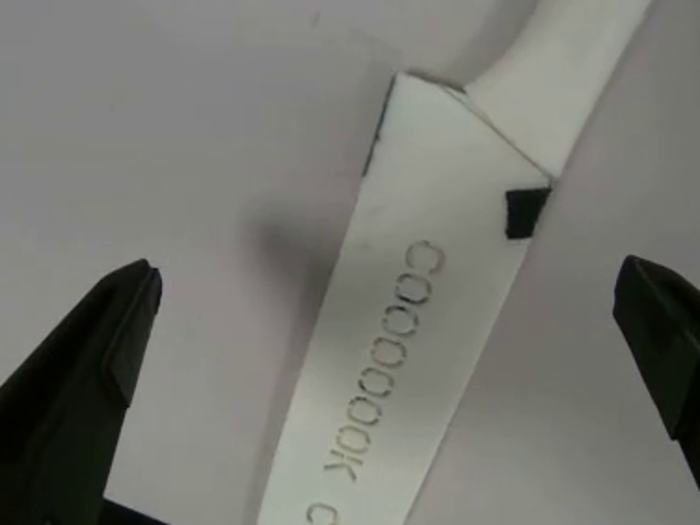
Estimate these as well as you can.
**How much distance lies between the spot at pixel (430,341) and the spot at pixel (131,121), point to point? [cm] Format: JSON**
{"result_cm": 10.0}

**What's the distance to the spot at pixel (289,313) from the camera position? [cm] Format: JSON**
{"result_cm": 17.4}

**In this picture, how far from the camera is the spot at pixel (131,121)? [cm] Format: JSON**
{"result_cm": 16.4}

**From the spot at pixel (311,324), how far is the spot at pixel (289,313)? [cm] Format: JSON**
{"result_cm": 0.7}

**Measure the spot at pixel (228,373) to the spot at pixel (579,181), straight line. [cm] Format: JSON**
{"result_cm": 11.3}

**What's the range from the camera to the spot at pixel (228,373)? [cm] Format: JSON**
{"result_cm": 18.2}

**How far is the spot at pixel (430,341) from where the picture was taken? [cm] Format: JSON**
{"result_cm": 16.1}

